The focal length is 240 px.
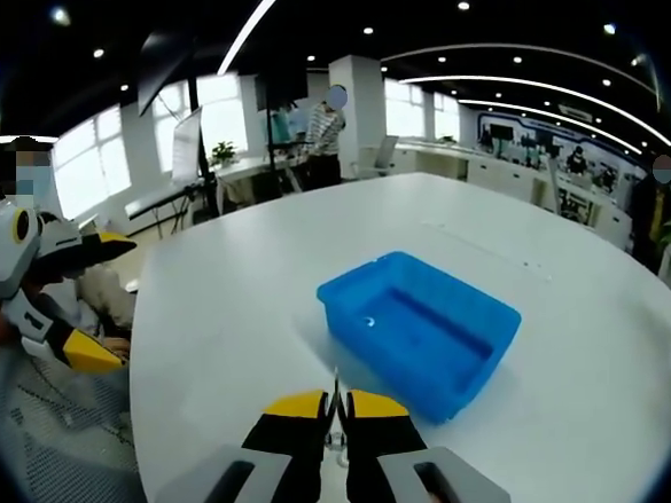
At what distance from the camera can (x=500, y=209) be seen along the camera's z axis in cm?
61.3

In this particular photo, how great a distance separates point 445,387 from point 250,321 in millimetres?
225

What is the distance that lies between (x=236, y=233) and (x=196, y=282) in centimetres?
20.2

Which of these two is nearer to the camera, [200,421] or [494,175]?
[200,421]

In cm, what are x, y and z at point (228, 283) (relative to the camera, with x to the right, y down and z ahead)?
(-16.3, 4.7, 34.5)

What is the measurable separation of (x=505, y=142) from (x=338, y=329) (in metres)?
5.503

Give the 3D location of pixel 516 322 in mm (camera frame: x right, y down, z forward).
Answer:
(163, 59, 166)

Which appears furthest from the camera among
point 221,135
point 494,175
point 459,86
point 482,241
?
point 459,86

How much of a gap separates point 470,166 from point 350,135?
2249 millimetres

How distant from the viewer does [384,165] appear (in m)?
2.212

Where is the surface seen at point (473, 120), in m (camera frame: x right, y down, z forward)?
(3.758, -3.714, 5.225)

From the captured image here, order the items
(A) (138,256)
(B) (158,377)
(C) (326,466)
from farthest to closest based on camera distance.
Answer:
1. (A) (138,256)
2. (B) (158,377)
3. (C) (326,466)

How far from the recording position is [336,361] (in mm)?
214

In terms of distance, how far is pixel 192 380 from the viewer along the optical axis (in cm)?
18.9

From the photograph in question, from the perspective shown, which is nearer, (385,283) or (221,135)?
(385,283)

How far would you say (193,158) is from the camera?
615 mm

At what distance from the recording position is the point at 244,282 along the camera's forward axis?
0.346 metres

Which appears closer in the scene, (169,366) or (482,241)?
(169,366)

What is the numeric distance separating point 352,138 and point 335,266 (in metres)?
3.996

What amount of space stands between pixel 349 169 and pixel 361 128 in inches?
30.67

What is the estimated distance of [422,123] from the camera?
520.1 cm

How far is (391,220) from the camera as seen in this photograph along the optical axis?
20.87 inches

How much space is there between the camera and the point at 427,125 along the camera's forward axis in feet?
17.111
